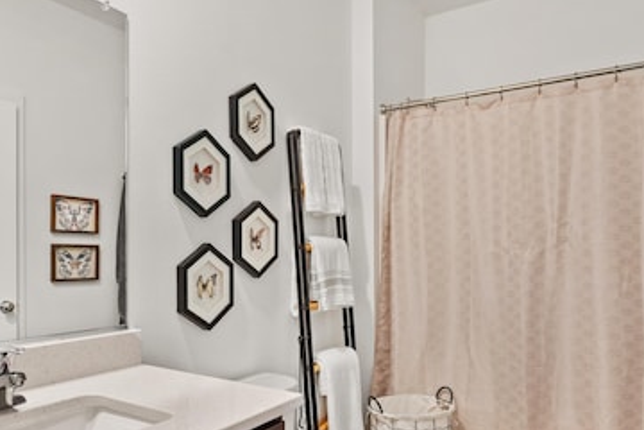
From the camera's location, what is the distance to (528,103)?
2.49m

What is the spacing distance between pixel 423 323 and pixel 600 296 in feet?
2.34

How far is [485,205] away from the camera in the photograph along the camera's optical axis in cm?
255

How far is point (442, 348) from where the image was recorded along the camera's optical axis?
2.57m

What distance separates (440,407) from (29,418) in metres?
1.88

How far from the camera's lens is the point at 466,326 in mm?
2533

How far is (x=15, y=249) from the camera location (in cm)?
115

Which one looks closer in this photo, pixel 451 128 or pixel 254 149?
pixel 254 149

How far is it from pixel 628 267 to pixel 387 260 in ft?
3.14

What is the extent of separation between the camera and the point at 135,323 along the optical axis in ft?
4.73

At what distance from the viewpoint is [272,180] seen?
211 centimetres

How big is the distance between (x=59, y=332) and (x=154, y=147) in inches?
22.9

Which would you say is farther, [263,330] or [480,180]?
[480,180]

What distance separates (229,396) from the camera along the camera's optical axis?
114cm

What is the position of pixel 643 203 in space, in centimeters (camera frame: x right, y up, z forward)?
(119, 4, 226)

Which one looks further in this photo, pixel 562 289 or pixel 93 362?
pixel 562 289

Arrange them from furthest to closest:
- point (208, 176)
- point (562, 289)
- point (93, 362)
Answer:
point (562, 289), point (208, 176), point (93, 362)

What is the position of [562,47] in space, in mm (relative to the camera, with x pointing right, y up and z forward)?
(1176, 823, 2995)

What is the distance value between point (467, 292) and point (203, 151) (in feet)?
4.64

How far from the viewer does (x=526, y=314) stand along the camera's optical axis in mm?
2415

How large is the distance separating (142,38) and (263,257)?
0.86m

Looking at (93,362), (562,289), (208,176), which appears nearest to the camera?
(93,362)

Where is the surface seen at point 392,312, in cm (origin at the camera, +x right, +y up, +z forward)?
(33, -47, 269)
